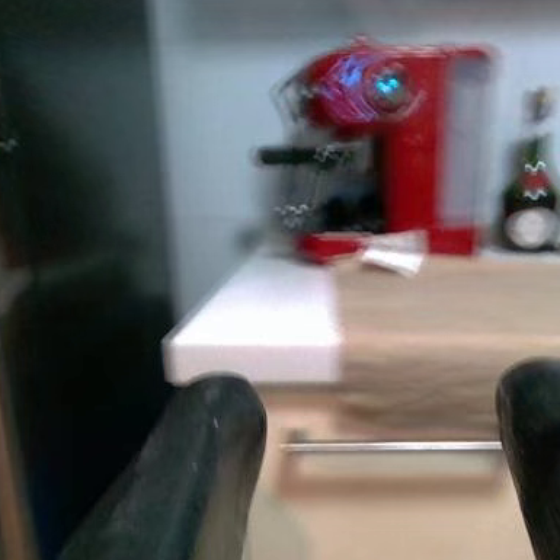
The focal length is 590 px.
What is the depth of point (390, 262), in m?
0.761
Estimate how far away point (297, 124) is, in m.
0.856
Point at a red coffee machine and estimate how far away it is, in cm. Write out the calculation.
Pixel: (387, 117)
Endpoints: (365, 242), (379, 43)
Apparent size = √((379 - 365)² + (242 - 43)²) = 199 px
True size ≈ 25.0 cm
Depth = focal length × true size / apparent size = 590 × 25.0 / 199 = 74.1 cm
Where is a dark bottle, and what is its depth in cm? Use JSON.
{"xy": [533, 202], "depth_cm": 88.0}
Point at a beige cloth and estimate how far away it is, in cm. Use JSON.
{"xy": [432, 338], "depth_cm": 49.1}
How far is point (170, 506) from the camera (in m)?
0.063
